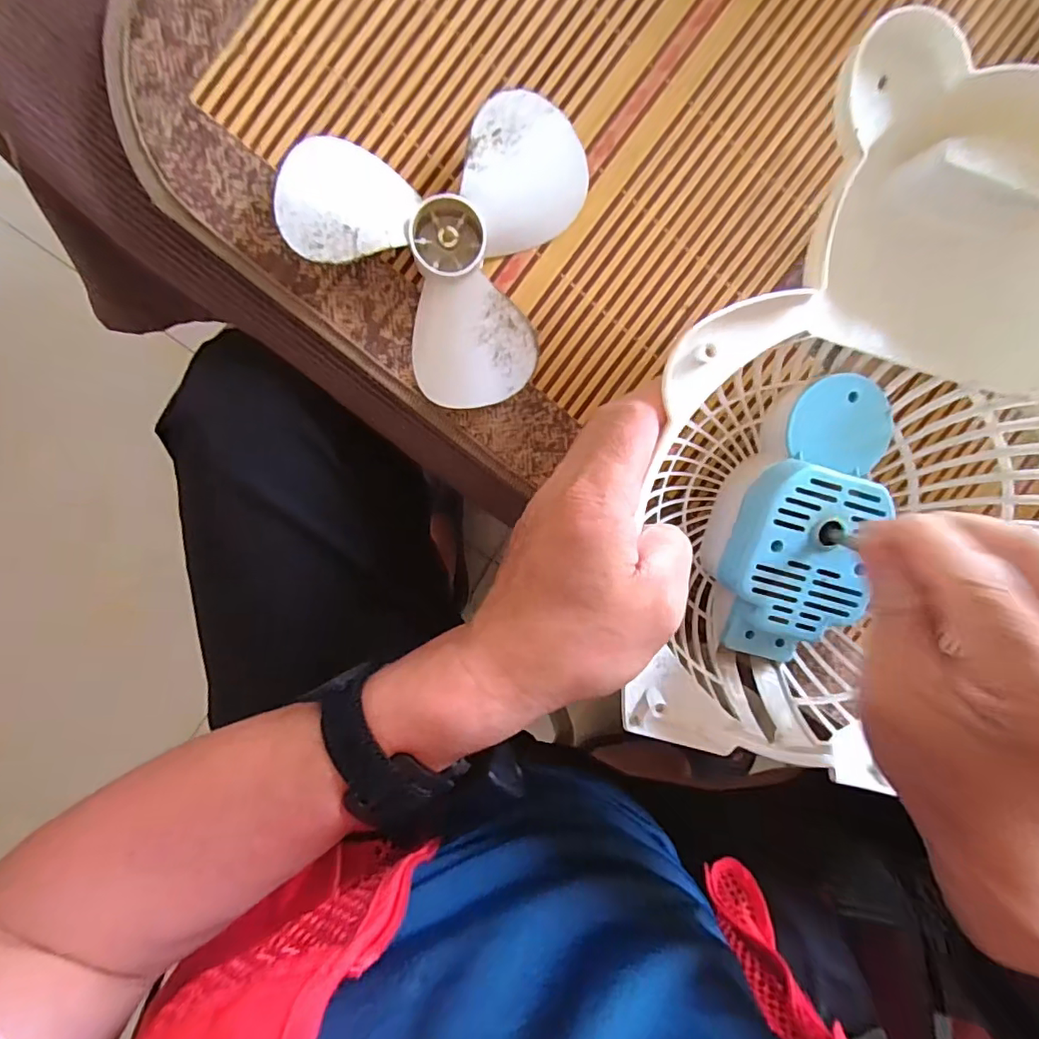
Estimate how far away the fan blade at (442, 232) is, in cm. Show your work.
Endpoints: (499, 92), (499, 404)
True size ≈ 16.2 cm
Apparent size = 404 - 92 = 312 px
Focal length ≈ 550 px
Distance from the camera = focal length * true size / apparent size = 550 * 16.2 / 312 = 28.6 cm
